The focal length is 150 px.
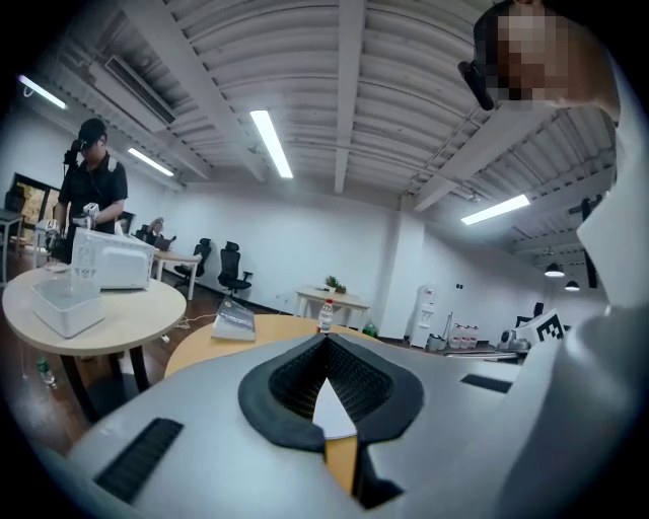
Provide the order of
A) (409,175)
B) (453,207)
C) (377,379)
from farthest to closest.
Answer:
(453,207) → (409,175) → (377,379)

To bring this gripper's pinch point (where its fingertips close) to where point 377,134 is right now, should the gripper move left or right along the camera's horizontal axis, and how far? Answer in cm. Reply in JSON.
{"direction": "right", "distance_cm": 69.6}

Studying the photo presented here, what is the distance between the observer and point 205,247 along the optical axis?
9.362ft

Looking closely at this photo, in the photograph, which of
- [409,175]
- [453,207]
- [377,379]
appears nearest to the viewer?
[377,379]

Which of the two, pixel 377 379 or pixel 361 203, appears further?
pixel 361 203

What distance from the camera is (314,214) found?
299.8 cm

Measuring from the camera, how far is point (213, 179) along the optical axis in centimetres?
310.6

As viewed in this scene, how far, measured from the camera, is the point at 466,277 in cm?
278.4

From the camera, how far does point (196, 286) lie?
9.675 feet

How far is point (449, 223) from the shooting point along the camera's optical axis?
286.7 centimetres

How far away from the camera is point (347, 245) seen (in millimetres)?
2943

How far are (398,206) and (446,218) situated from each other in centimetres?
124.4

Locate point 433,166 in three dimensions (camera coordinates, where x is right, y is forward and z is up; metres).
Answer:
(1.708, 1.886, 1.447)

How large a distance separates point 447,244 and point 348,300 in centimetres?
266.3

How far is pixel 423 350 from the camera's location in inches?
92.98

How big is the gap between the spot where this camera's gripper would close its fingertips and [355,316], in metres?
2.962

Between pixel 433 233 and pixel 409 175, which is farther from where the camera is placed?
pixel 433 233

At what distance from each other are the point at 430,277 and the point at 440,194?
5.579ft

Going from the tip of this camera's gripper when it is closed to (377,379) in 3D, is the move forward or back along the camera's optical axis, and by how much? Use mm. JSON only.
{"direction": "back", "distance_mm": 47}

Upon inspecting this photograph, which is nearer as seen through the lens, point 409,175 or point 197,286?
point 409,175

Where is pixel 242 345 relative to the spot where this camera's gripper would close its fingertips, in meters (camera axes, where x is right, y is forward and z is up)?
(-0.333, 0.408, -0.292)

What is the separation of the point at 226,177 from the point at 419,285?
503.3 centimetres

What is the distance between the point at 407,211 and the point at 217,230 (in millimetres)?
4106

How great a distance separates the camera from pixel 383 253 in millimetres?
2920

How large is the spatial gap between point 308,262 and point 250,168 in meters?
2.143

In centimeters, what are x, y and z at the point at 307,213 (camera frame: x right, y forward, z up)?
(-34.2, 300.4, 91.7)

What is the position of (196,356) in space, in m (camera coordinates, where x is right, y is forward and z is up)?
(-0.413, 0.354, -0.315)
